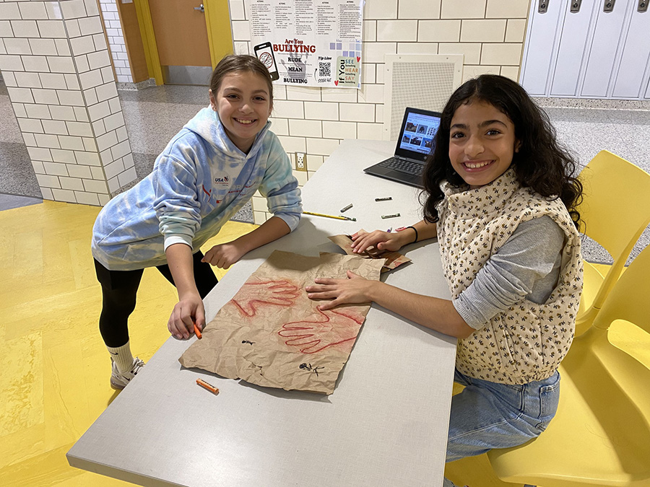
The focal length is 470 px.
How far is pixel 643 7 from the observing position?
4.62 meters

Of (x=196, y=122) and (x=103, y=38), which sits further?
(x=103, y=38)

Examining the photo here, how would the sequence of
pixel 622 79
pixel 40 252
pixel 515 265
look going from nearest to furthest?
pixel 515 265 → pixel 40 252 → pixel 622 79

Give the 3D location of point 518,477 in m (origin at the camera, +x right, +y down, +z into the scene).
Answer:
(0.40, 0.48, 0.97)

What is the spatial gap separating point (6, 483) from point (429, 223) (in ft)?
5.07

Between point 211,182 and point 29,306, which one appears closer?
point 211,182

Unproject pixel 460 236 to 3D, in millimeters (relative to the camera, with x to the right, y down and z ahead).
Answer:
(294, -16, 1021)

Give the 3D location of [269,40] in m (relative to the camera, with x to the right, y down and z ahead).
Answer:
(-0.27, -0.99, 2.30)

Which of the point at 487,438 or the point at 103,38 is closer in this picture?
the point at 487,438

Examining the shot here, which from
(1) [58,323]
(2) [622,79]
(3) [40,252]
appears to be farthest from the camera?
(2) [622,79]

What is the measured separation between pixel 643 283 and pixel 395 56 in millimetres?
1481

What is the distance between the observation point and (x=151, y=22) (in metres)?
6.21

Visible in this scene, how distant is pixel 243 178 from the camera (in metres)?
1.32

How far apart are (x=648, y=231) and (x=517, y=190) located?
239 centimetres

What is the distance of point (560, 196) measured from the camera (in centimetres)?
99

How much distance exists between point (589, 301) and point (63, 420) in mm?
1843

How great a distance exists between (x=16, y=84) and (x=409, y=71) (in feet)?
8.30

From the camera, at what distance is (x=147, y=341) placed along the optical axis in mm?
2061

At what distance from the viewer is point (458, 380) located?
1187mm

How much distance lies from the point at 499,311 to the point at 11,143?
4935mm

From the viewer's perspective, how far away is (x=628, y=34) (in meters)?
4.78

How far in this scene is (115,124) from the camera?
323 centimetres

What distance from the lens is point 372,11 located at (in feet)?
6.91
